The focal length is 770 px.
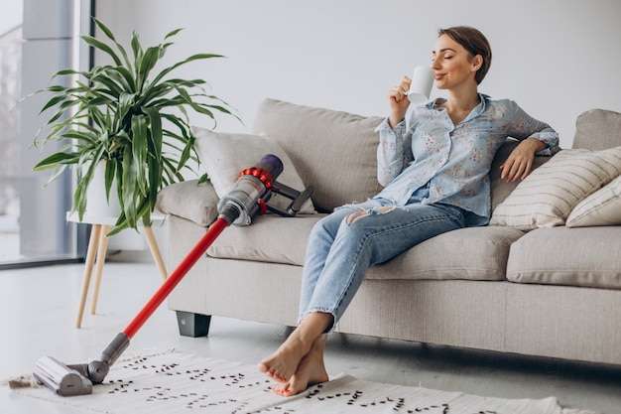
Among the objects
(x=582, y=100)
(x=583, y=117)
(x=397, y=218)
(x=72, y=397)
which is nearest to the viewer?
(x=72, y=397)

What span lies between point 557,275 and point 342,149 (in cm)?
114

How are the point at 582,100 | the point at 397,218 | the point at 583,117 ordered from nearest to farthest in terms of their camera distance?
the point at 397,218 < the point at 583,117 < the point at 582,100

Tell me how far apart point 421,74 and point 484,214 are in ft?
1.89

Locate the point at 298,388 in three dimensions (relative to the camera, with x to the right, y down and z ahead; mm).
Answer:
(-31, 459, 1942)

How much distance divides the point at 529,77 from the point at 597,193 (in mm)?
2290

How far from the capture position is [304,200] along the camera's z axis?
267 cm

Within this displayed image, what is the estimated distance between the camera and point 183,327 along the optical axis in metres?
2.77

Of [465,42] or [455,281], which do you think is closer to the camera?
[455,281]

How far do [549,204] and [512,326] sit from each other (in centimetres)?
44

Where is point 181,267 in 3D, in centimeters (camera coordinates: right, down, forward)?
(-37, 17, 219)

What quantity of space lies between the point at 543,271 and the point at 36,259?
3653 mm

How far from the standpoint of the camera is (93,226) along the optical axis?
2.94m

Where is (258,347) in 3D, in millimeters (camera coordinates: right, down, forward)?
(-175, 473, 2582)

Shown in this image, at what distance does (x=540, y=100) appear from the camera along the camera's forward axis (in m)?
4.33

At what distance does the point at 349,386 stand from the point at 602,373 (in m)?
0.80

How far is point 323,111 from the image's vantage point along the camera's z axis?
3139 mm

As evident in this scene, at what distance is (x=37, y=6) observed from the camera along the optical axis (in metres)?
4.86

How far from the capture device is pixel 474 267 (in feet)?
7.10

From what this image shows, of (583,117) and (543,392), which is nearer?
(543,392)

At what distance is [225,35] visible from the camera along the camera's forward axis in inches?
199

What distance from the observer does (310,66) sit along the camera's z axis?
4.84 meters

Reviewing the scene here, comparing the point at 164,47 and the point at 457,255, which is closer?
the point at 457,255
